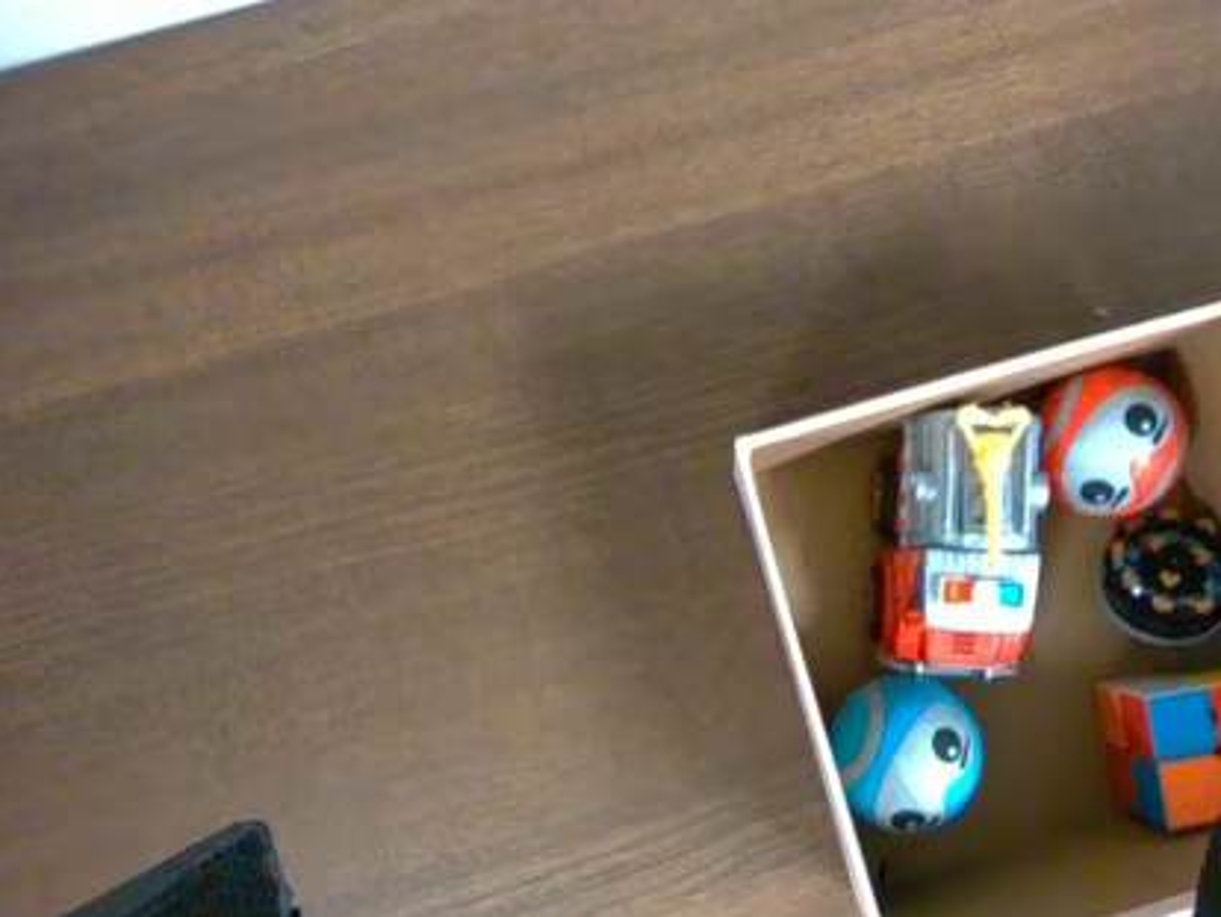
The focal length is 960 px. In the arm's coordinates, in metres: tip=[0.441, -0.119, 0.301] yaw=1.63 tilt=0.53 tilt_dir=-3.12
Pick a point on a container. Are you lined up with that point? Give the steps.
Container: pixel (800, 667)
Spot straight below the gripper: (737, 666)
Error right in the picture ≈ 0.020 m
Error up in the picture ≈ 0.006 m
Picture right, in the arm's axes = (cos(yaw), sin(yaw)) = (cos(1.63), sin(1.63)) = (-0.059, 0.998)
Picture up, in the arm's axes = (-sin(yaw), cos(yaw)) = (-0.998, -0.059)
Move = error right × picture right + error up × picture up = 0.020 × (-0.059, 0.998) + 0.006 × (-0.998, -0.059) = (-0.007, 0.020) m
Target = tip + move = (0.441, -0.119) + (-0.007, 0.020) = (0.434, -0.099) m
Distance to move = √((-0.007)² + 0.020²) = 0.021 m
Lined up (within 0.02 m)? 0.021 ≥ 0.02, so no
